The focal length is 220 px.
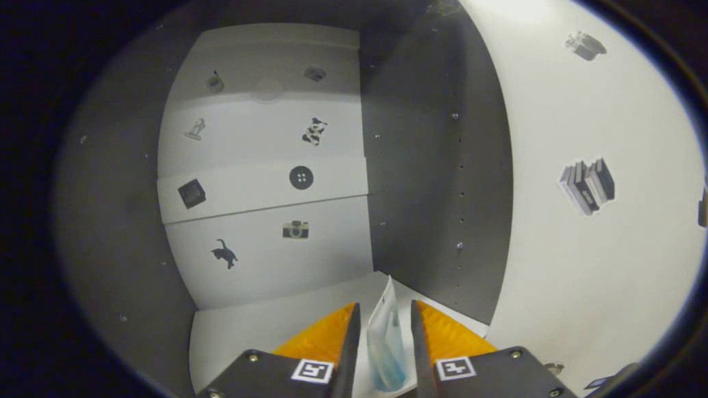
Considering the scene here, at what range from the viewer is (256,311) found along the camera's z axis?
0.280m

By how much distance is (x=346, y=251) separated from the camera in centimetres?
39.5

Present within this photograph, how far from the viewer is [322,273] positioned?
371mm

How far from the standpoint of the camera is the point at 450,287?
0.241 m

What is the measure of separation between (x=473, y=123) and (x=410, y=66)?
15.5 cm

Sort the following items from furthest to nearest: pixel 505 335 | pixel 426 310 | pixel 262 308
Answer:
pixel 262 308
pixel 505 335
pixel 426 310

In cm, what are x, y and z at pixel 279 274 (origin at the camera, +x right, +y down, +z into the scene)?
(-12.7, 13.9, 33.5)

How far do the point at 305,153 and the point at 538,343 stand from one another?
42.8 centimetres

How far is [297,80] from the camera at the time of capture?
344 millimetres

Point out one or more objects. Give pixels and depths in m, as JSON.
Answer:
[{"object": "white cabinet floor", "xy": [253, 330], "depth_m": 0.226}, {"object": "open white door", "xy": [580, 236], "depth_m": 0.096}, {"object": "open cabinet", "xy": [436, 167], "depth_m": 0.247}]

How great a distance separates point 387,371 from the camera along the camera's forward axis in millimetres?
104

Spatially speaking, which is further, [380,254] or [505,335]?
[380,254]

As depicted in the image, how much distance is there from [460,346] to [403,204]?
25.6cm

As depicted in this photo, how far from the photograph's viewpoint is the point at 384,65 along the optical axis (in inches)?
12.42

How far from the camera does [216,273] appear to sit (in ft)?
0.937

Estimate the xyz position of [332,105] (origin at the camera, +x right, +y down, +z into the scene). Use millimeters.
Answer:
(-45, -197, 380)

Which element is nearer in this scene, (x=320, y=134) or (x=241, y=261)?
(x=241, y=261)

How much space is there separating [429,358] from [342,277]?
13.40 inches
